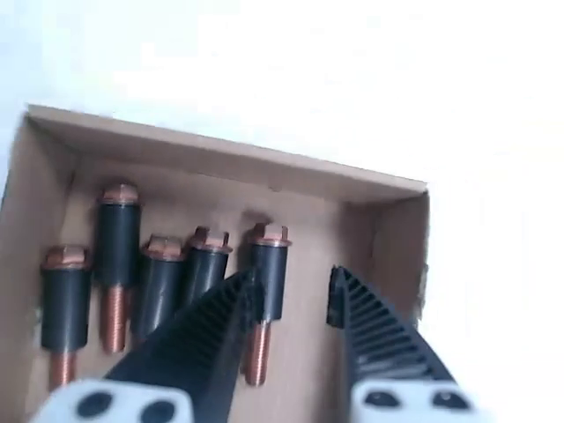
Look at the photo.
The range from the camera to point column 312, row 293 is twenty centimetres.
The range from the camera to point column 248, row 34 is twenty centimetres.
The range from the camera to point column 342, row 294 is eleven centimetres.
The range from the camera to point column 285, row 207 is twenty centimetres.
